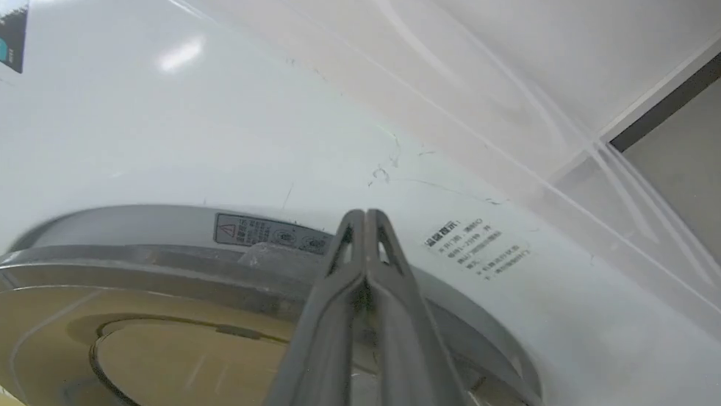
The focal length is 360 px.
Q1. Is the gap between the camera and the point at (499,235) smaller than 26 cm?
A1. yes

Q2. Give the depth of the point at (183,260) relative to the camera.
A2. about 15.7 cm

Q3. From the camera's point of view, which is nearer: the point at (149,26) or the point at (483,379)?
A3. the point at (149,26)

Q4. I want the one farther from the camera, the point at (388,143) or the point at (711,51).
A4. the point at (711,51)

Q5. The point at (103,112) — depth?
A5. about 15.6 cm

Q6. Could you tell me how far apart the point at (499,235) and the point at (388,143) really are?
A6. about 7.6 cm

